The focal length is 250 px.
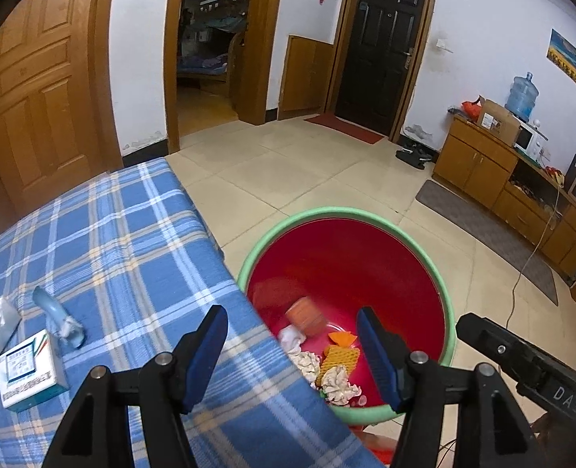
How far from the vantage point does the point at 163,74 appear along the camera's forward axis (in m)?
1.139

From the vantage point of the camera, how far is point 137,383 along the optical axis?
60 mm

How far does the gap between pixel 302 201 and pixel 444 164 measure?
1261mm

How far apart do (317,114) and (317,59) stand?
68.7 centimetres

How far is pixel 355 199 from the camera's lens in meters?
1.340

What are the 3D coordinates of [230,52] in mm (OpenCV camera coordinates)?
(-749, -2354, 2473)

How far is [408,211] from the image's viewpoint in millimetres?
1328

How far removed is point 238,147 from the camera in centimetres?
169.2

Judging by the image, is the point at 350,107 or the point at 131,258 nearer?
the point at 131,258

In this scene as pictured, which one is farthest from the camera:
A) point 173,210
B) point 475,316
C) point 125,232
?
point 173,210

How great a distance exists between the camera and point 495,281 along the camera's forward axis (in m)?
0.982

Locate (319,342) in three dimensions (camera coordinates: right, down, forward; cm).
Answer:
(5.7, 20.1, 42.3)

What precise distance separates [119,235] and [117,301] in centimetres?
8.2

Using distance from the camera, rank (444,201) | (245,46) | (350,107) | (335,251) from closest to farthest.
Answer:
(335,251), (444,201), (245,46), (350,107)

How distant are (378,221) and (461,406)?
26.4 cm

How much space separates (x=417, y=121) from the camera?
2.010 meters

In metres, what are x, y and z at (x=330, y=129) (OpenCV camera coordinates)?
(0.410, -1.040, 2.247)

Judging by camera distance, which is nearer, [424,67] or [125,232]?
[125,232]

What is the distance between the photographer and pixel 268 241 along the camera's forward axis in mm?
269

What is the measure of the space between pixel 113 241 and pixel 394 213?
1.341m

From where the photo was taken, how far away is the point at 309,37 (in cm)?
181.5

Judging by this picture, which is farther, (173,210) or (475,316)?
(173,210)

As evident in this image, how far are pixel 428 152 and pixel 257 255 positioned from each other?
2.462 m
